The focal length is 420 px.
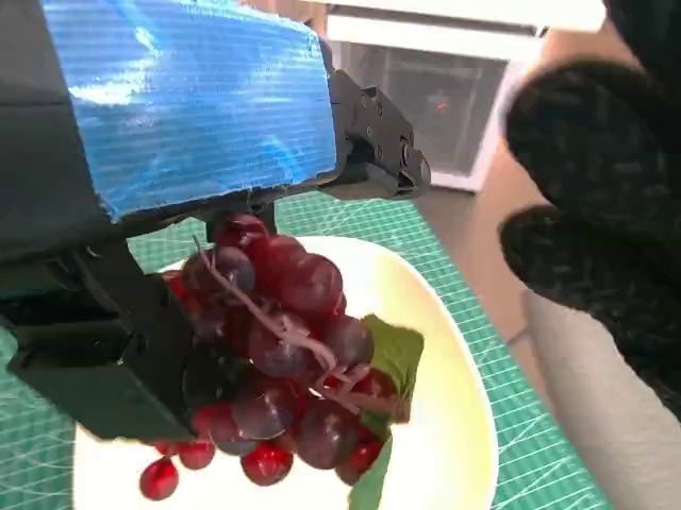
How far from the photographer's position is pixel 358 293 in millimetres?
347

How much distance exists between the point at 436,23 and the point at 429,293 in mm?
1026

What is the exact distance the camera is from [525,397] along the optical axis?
0.310 metres

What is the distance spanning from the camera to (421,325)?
30.4 centimetres

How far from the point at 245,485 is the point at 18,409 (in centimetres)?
17.0

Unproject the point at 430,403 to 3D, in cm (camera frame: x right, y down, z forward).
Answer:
(6.2, 9.8, 28.1)

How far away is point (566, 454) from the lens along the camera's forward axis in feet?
0.923

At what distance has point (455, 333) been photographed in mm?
281

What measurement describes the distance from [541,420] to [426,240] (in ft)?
0.620

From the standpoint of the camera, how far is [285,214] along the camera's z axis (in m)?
0.440

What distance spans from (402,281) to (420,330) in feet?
0.133

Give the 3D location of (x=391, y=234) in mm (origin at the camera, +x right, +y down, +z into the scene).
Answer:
(53, -24, 423)

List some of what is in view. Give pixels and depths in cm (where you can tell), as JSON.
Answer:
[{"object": "plate", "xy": [452, 424], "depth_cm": 26.0}, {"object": "grapes", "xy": [282, 355]}]

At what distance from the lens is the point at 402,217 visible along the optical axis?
1.445 ft

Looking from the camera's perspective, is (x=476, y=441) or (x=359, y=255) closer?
(x=476, y=441)

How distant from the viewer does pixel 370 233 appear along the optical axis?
42.2 centimetres

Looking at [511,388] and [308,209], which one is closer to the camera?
[511,388]

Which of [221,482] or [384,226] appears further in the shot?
[384,226]
